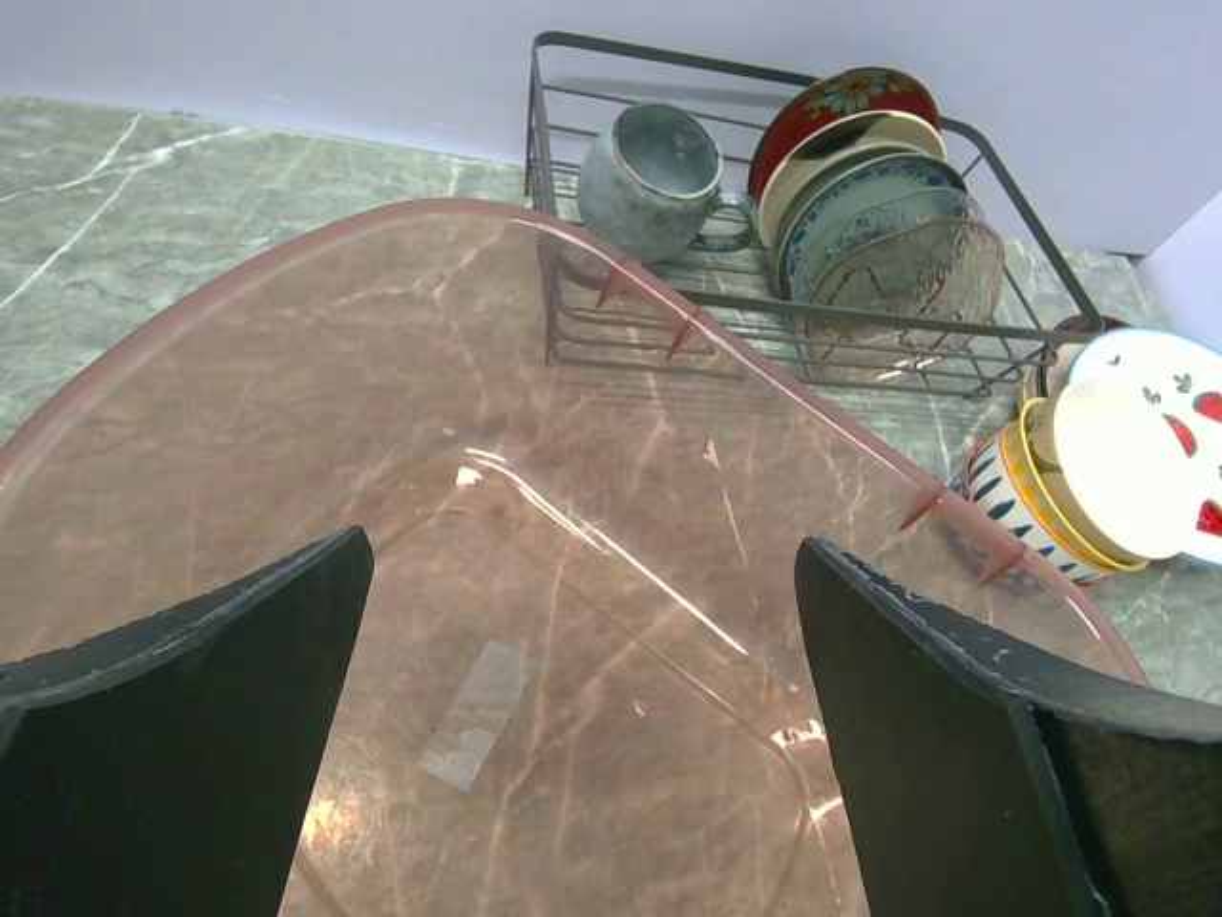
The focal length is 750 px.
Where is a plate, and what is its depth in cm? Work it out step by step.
Location: (863, 86)
Endpoints: (752, 155), (922, 86)
Span in pixels = sqrt((922 - 752)^2 + (155 - 86)^2) = 183 px
True span ≈ 13.3 cm
Distance = focal length * true span / span in pixels = 750 * 13.3 / 183 = 54.5 cm
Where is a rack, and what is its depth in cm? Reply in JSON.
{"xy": [860, 348], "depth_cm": 58.3}
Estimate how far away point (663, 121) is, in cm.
51.6
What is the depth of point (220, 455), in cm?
32.8
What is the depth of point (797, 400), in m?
0.337
